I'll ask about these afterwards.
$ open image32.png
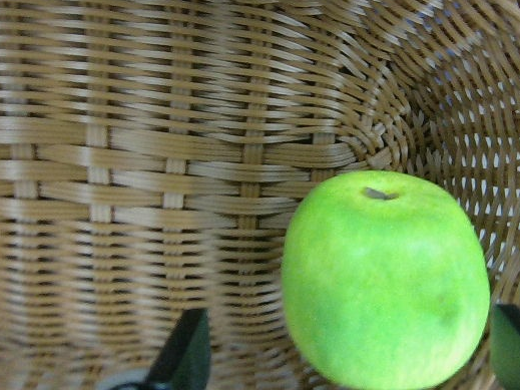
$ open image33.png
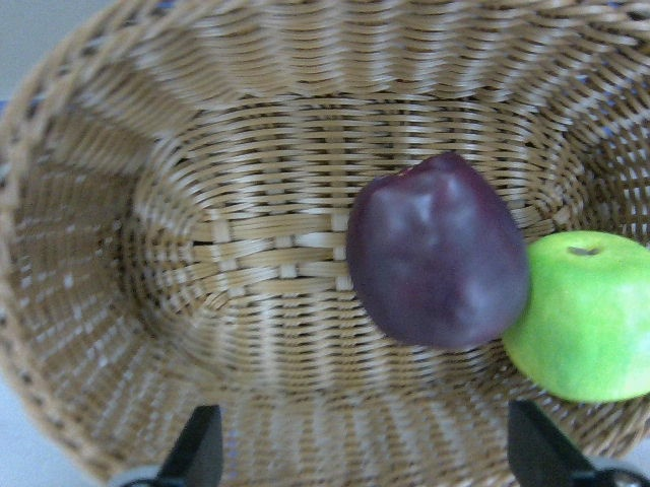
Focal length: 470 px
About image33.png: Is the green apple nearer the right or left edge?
Right
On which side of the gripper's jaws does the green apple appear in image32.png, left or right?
Right
